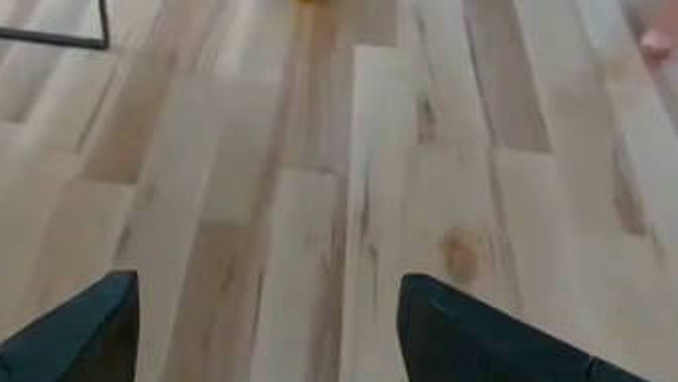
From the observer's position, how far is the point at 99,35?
1.622 ft

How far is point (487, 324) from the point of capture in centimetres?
9.0

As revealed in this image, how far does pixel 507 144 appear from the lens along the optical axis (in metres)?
0.46

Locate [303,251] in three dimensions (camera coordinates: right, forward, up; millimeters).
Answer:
(-21, 379, -35)

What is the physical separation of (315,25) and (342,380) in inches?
12.03

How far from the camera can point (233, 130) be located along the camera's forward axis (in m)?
0.44

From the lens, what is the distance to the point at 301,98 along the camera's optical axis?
469 millimetres

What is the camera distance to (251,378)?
0.32 metres

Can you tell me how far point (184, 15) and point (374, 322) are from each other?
1.010 ft

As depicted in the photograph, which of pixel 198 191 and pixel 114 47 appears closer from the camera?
pixel 198 191

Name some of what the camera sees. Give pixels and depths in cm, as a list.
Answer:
- pink bottle (672, 9): 52.7 cm

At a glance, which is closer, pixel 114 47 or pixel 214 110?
pixel 214 110

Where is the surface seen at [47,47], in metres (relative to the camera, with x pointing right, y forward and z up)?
(-0.226, 0.478, 0.112)

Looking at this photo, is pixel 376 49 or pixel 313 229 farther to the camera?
pixel 376 49

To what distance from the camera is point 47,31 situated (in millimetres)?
491

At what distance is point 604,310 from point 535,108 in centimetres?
16.5

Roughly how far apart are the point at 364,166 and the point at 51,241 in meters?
0.20

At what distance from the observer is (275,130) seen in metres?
0.44
